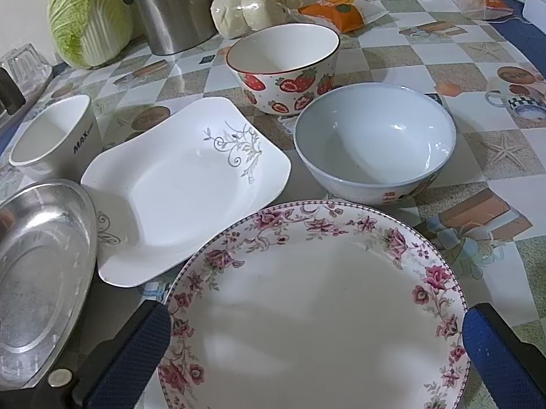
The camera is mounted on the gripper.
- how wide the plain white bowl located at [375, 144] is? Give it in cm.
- 11.4 centimeters, roughly.
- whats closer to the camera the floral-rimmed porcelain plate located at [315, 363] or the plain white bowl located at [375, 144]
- the floral-rimmed porcelain plate
